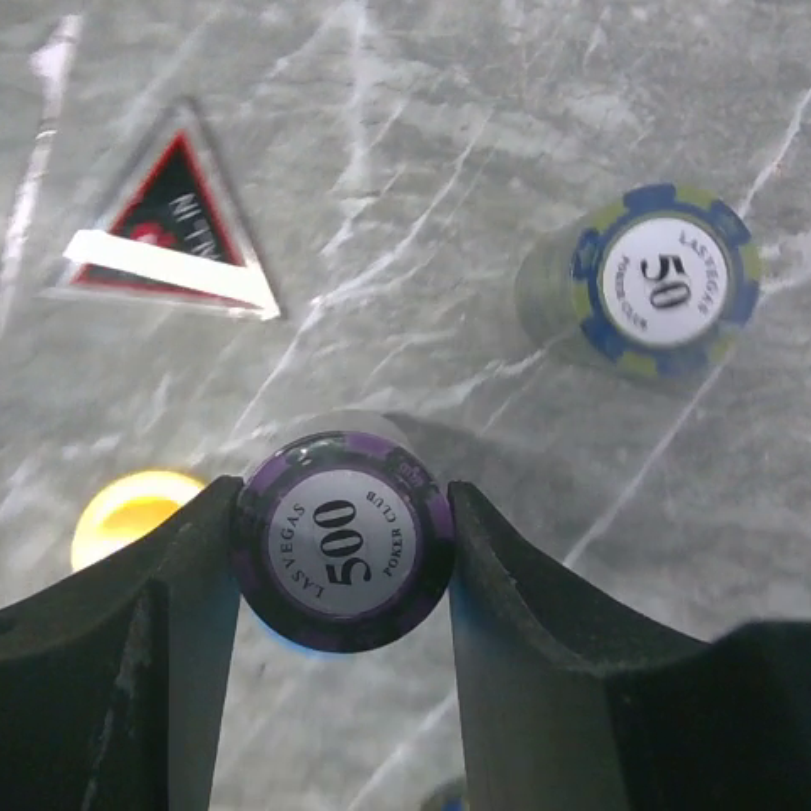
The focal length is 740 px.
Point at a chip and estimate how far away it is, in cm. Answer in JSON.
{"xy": [342, 539], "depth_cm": 12.9}
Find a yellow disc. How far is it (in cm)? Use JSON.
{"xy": [142, 497], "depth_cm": 21.7}
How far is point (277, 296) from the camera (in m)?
0.218
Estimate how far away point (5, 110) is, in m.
0.214
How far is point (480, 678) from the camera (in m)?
0.099
